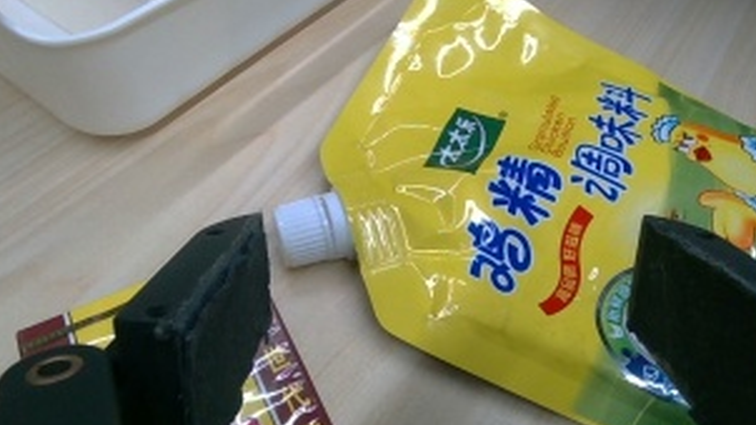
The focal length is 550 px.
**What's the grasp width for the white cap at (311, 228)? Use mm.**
21 mm.

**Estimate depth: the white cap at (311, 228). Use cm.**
16.3 cm.

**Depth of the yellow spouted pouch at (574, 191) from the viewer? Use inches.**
7.0 in.

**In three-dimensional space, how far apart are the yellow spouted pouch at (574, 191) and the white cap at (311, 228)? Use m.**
0.086 m.

